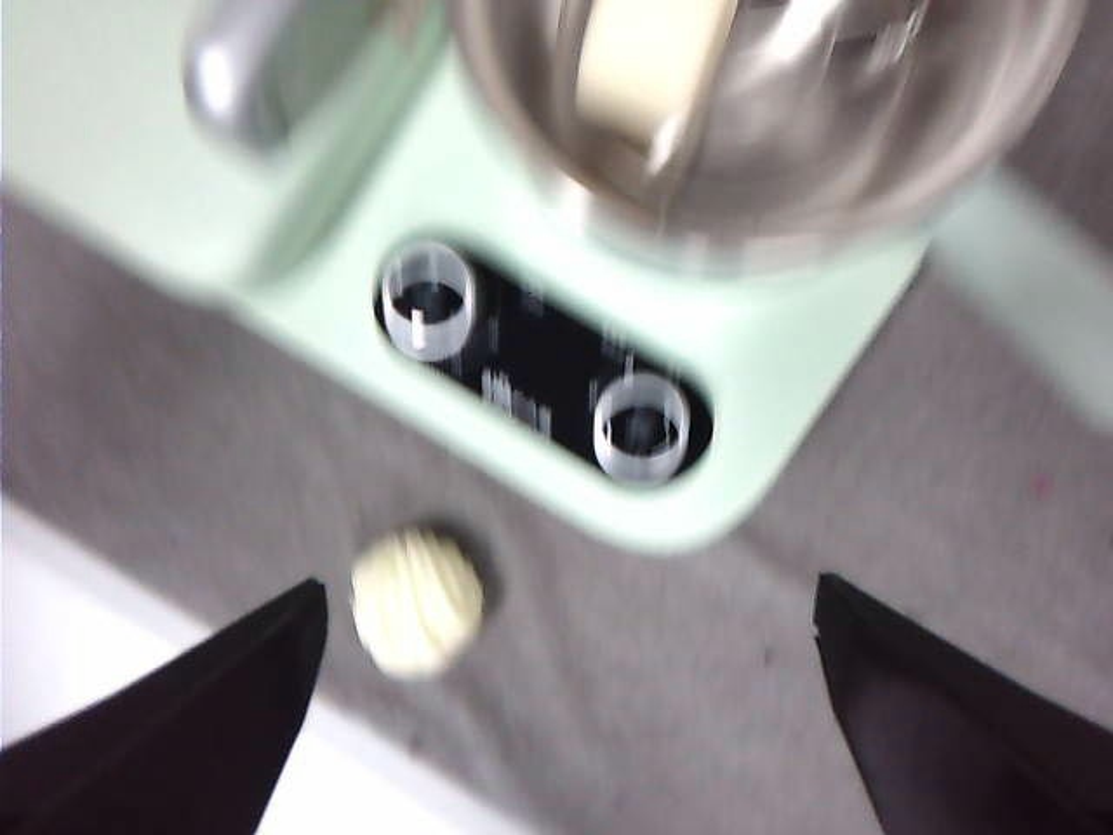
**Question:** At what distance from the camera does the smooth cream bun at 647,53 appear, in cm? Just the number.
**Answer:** 21.4

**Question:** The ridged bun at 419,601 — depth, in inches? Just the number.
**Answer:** 12.7

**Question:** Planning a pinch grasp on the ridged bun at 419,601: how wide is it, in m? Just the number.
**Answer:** 0.057

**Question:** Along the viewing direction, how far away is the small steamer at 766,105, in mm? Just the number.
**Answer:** 236

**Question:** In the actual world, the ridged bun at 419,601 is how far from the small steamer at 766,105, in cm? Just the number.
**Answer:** 22.5

